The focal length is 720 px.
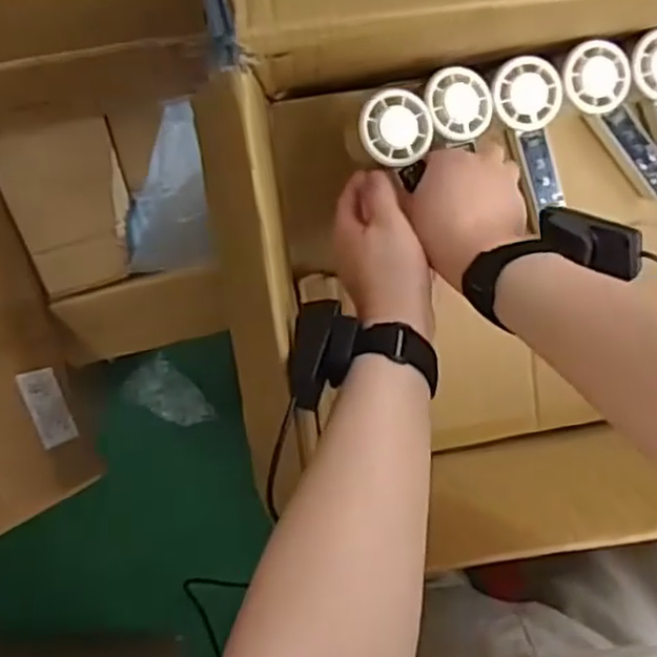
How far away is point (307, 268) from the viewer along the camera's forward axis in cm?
62.3

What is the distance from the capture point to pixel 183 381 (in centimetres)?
133.6

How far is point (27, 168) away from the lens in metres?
0.883

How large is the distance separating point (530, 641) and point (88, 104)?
0.755 m

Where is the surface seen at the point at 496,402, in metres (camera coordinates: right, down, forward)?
(0.154, 0.063, 0.644)

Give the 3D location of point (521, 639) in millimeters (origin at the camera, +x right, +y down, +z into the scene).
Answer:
(148, 231, 554)

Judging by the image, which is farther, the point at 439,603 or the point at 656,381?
the point at 439,603

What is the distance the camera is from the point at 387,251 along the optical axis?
467mm

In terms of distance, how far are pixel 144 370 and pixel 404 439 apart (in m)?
0.940

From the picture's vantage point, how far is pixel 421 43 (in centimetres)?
52.4

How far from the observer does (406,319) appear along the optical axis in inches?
17.99

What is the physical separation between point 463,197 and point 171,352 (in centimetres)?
93.2

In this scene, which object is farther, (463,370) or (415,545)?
(463,370)

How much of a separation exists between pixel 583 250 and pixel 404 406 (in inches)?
5.61

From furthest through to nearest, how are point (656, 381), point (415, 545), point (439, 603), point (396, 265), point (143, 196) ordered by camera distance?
point (143, 196) → point (439, 603) → point (396, 265) → point (415, 545) → point (656, 381)

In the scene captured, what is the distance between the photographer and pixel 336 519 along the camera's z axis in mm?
354

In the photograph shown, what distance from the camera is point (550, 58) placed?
56.0 centimetres

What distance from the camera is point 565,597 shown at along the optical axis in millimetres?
627

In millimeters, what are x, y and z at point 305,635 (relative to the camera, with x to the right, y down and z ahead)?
(-8, 126, 314)

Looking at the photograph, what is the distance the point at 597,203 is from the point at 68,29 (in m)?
0.639

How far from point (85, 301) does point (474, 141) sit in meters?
0.556

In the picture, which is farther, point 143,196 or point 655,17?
point 143,196

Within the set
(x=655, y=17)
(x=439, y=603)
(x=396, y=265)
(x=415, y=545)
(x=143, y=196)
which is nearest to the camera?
(x=415, y=545)
